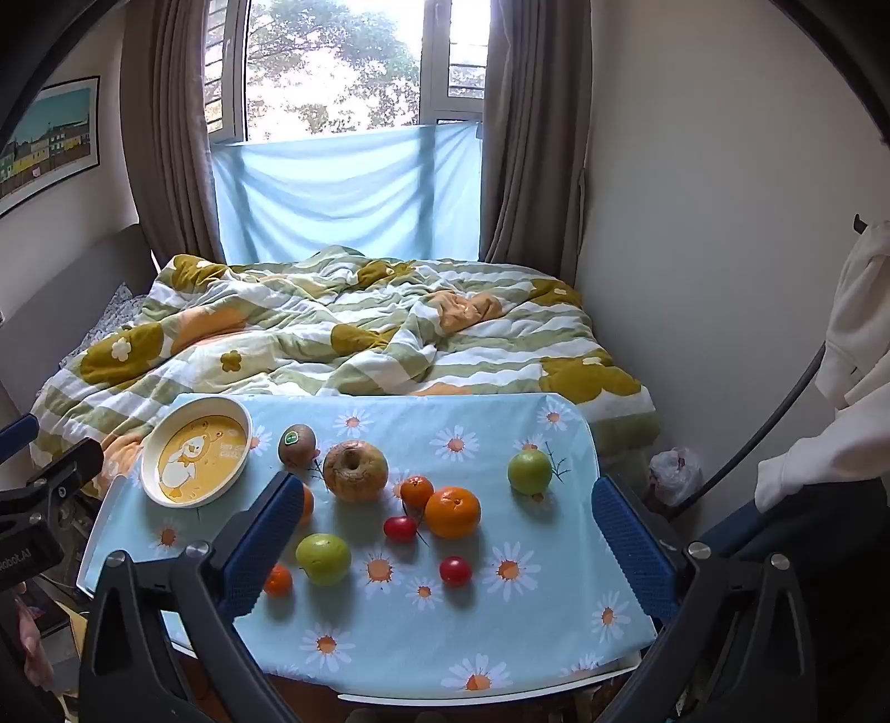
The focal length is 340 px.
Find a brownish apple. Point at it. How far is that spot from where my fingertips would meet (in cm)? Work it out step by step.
Where the fingertips would meet: pixel (448, 474), depth ≈ 12.9 cm
Brownish apple: pixel (355, 470), depth ≈ 34.8 cm
Forward = object depth - fingertip depth = 34.8 - 12.9 = 21.9 cm
Right of the fingertips ≈ -9.8 cm
Down from the fingertips ≈ 6.0 cm
Total distance = sqrt(forward^2 + right^2 + down^2) = sqrt(21.9^2 + (-9.8)^2 + 6.0^2) = 24.7 cm
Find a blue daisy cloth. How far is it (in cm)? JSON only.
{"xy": [501, 623], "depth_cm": 27.0}
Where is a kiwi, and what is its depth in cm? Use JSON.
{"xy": [296, 444], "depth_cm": 39.1}
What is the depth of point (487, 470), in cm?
41.7
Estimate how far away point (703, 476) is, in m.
0.64
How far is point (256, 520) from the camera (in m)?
0.08
